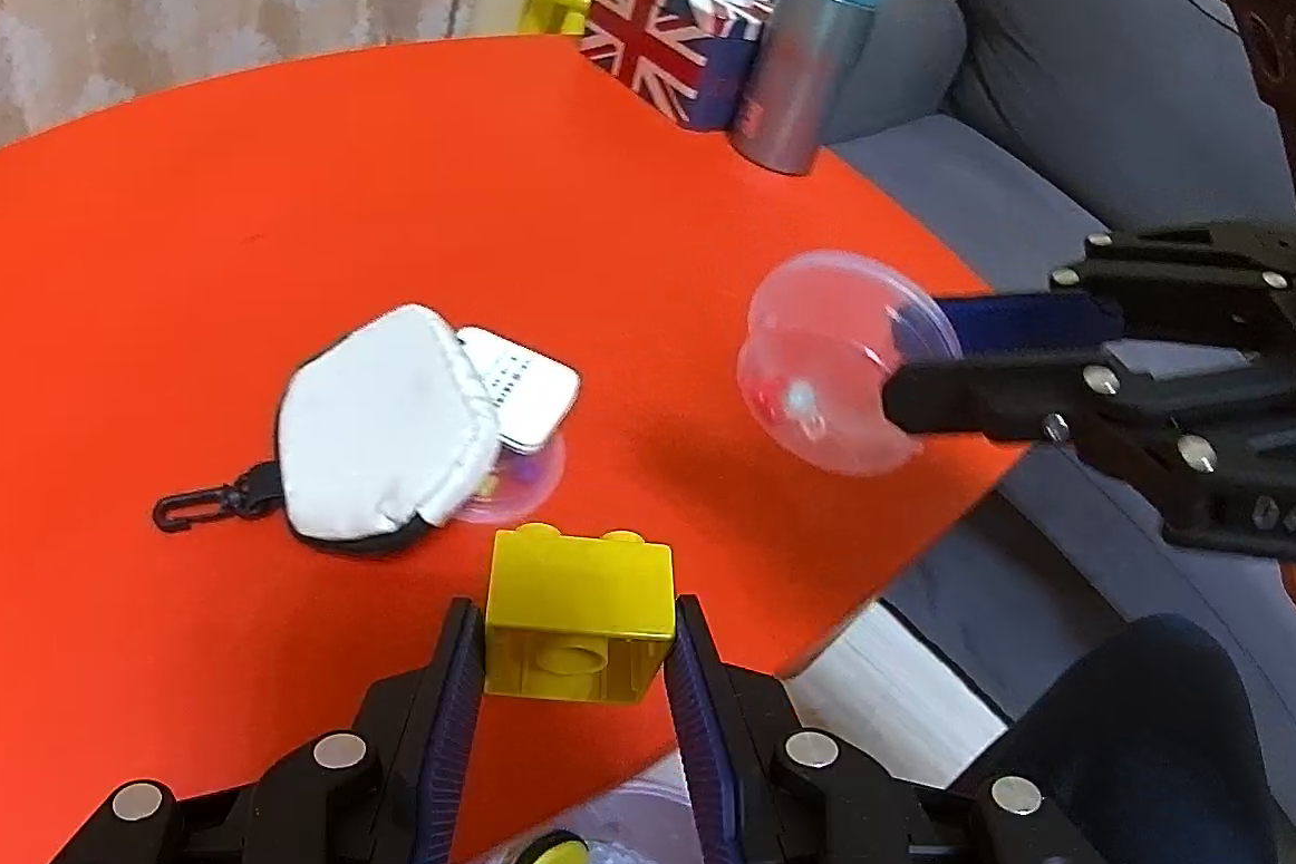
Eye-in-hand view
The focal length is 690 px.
For the white pouch to be deleted by the crop, which half of the frame should be trimmed off, right or left?
left
At the same range, which of the flag-print box seen at (680, 47) or the yellow building block seen at (581, 615) would return more points to a depth camera?
the flag-print box
A case fits the yellow building block seen at (581, 615) snugly. Would there be room to spare if the flag-print box seen at (680, 47) were put in it instead?
no
Wedging a spacer between the grey tumbler and the yellow building block seen at (581, 615), should it be placed just right or left of the yellow building block seen at (581, 615) in the image?
right
Suppose the image is cut down the middle and the two halves trade places. Would the white pouch then sit in the left-hand half?
no
After swapping the positions of the yellow building block seen at (581, 615) and the grey tumbler in an editor, which side of the yellow building block seen at (581, 615) is the grey tumbler on, right or left?
left
